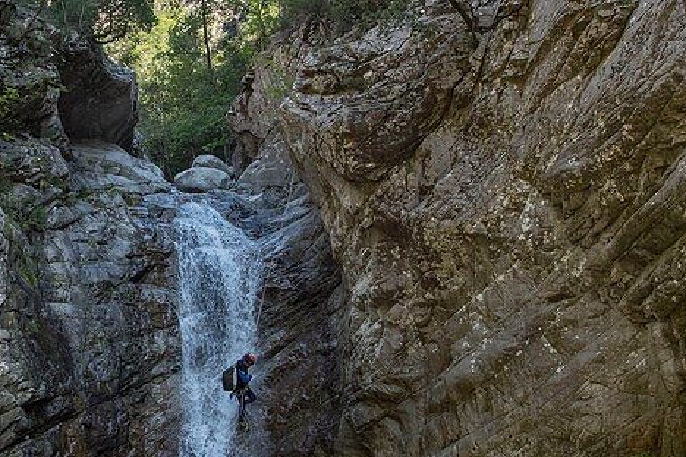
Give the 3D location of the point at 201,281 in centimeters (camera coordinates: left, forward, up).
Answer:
(380, 2588, -144)

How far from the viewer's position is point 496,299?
18732 millimetres

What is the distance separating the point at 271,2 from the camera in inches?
1532

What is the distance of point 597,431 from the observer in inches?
681

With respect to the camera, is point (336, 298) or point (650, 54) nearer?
point (650, 54)

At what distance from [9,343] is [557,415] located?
451 inches

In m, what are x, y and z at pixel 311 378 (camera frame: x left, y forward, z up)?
(0.82, 23.62, -3.57)

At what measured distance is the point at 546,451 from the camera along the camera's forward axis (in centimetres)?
1770

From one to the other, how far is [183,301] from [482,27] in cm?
1058

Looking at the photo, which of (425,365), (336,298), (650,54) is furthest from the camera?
(336,298)

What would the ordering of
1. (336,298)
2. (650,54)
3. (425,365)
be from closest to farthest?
(650,54) → (425,365) → (336,298)

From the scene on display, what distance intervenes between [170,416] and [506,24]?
39.0 ft

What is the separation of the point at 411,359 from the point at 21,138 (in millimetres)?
13446

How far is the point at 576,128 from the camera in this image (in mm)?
17481

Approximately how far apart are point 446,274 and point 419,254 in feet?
2.71

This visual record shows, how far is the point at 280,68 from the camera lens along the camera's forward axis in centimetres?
3544

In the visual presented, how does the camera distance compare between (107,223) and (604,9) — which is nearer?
(604,9)

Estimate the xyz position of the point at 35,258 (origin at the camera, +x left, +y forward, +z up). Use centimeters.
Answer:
(769, 2357, -79)

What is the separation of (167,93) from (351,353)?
32.7 metres

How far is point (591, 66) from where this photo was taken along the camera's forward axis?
17.6m

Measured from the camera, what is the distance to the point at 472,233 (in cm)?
1911

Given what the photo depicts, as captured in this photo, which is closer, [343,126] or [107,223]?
[343,126]

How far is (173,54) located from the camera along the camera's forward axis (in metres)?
53.6
